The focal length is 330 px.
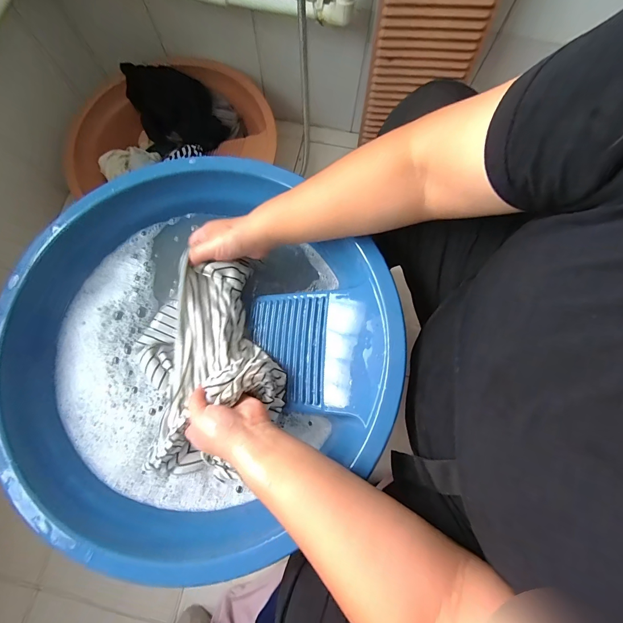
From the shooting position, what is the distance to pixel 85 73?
0.81 metres

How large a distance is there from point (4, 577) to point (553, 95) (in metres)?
1.19

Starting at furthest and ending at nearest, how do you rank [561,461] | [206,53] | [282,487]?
[206,53] → [282,487] → [561,461]

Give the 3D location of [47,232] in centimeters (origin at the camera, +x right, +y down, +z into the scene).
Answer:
(-35.0, -10.5, 43.0)

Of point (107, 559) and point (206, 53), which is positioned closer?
point (107, 559)

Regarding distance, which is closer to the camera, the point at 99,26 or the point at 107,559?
the point at 107,559

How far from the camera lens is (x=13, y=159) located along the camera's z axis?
31.12 inches

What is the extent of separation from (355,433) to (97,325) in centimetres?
37.9

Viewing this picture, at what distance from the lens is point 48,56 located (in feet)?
2.49

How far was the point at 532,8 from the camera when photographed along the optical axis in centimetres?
58.8

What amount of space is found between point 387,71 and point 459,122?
495 millimetres

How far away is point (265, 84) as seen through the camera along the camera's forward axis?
85.1 centimetres

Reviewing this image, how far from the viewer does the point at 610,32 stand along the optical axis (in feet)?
0.59

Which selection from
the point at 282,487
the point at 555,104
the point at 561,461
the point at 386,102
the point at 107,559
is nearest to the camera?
the point at 561,461

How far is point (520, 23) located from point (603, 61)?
0.64m

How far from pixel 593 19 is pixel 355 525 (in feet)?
2.93

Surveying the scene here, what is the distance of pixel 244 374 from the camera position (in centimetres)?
36.7

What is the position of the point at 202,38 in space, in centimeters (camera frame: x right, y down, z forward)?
(-25.7, -64.5, 77.0)

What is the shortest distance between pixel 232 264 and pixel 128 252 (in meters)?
0.17

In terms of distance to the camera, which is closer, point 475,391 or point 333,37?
point 475,391

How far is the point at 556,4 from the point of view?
0.58 m

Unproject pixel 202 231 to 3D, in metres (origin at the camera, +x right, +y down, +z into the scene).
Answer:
(-0.143, -0.105, 0.428)

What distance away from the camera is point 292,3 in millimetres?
616
